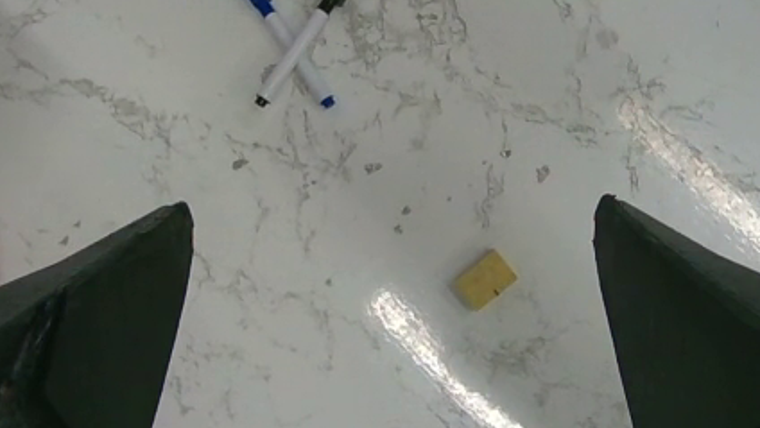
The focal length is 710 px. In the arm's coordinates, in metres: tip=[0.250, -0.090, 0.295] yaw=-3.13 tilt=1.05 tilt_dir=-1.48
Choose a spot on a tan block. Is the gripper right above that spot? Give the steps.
Tan block: pixel (486, 274)
Where the gripper would land: (459, 235)
Offset right in the image: about 0.016 m
Offset up in the image: about -0.023 m
Image right, in the arm's axes = (cos(yaw), sin(yaw)) = (cos(-3.13), sin(-3.13)) = (-1.000, -0.012)
Image up, in the arm's axes = (-sin(yaw), cos(yaw)) = (0.012, -1.000)
Move = offset right * image right + offset up * image up = 0.016 * (-1.000, -0.012) + (-0.023) * (0.012, -1.000) = (-0.016, 0.023) m
Goal = tip + move = (0.250, -0.090) + (-0.016, 0.023) = (0.234, -0.067) m
Length of the move = sqrt((-0.016)^2 + 0.023^2) = 0.028 m
Lined up (within 0.02 m)? 0.028 >= 0.02, so no
